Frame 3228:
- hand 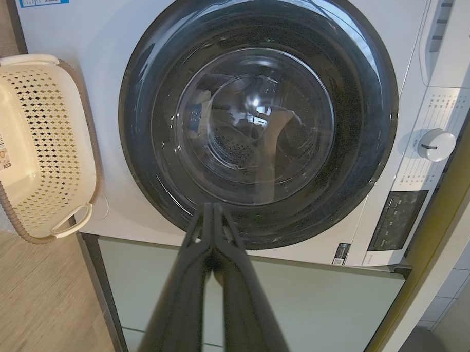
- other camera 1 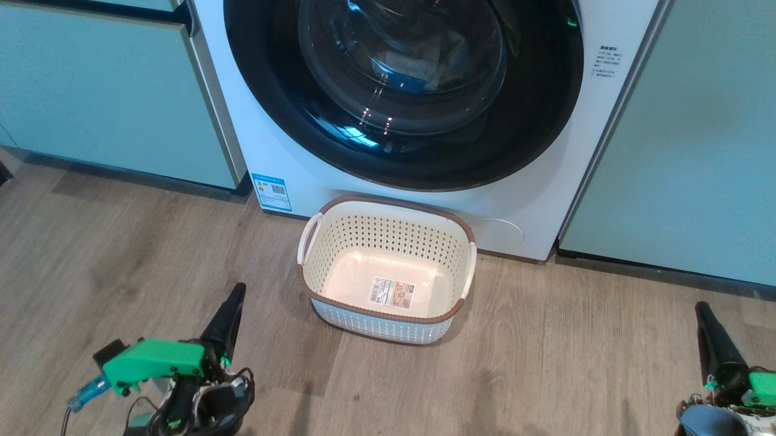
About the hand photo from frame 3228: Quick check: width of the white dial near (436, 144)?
56 millimeters.
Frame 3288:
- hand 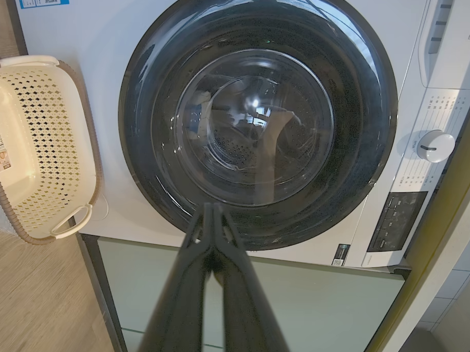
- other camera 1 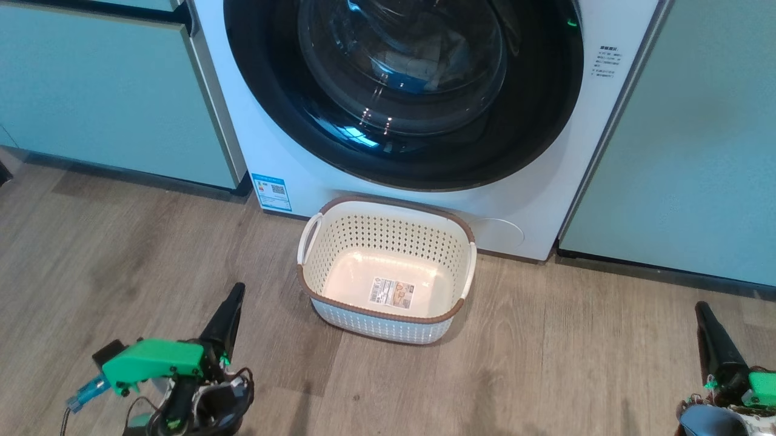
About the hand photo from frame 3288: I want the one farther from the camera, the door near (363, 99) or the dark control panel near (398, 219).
The dark control panel.
